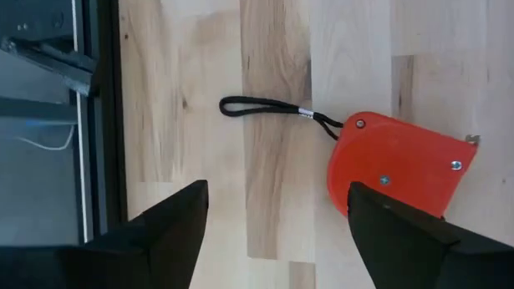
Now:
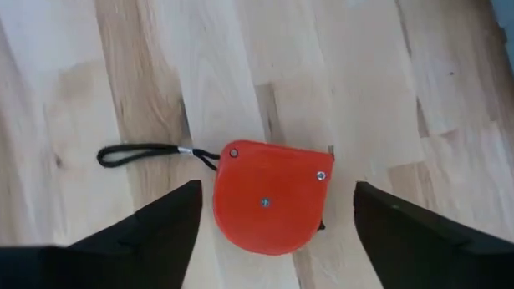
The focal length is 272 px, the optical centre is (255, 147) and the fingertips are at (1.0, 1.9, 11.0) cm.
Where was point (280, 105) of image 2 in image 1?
[418, 81]
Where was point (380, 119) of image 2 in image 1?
out of view
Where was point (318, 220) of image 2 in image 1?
[442, 211]
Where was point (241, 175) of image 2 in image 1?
[364, 148]
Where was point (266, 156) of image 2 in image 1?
[396, 134]
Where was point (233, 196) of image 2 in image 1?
[354, 168]
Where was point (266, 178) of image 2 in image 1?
[394, 156]
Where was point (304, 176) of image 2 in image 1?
[436, 162]
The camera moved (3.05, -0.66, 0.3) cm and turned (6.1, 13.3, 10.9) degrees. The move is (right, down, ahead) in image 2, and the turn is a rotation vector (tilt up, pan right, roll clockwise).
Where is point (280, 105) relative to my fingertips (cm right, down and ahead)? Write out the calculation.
Same point in image 1: (418, 81)
Lens distortion: small
With the camera's turn undone = (418, 81) rotated by (-6.1, -13.3, -10.9) degrees = (329, 95)
Shift in x = 329 - 280 = 49 px
Pixels from centre = 329 - 255 = 74 px
Depth = (focal length × move right - pixels from centre × move ahead) / shift = (272 × 3.05 - 74 × 0.3) / 49 = (829.6 - 22.2) / 49 = 807.4 / 49 = 16.5 cm
Right of the camera = (x - centre x) × depth / focal length = (280 - 255) × 16.5 / 272 = 1.5 cm
Down from the camera = (y - centre y) × depth / focal length = (105 - 147) × 16.5 / 272 = -2.5 cm
From the fingertips = (right, down, depth) - fingertips = (1.5, -2.5, 16.5) - (1.0, 1.9, 11.0) = (0.5, -4.4, 5.5) cm
Would closing now pinch that exact spot? no
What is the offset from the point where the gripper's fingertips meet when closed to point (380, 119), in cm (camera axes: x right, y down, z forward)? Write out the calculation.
Same point in image 1: out of view, so can't triangulate
Estimated depth ≈ 15.8 cm
Right of the camera = (x - centre x) × depth / focal length = (380 - 255) × 15.8 / 272 = 7.3 cm
Down from the camera = (y - centre y) × depth / focal length = (119 - 147) × 15.8 / 272 = -1.6 cm
From the fingertips = (right, down, depth) - fingertips = (7.3, -1.6, 15.8) - (1.0, 1.9, 11.0) = (6.3, -3.5, 4.8) cm
Would closing now pinch that exact spot? no
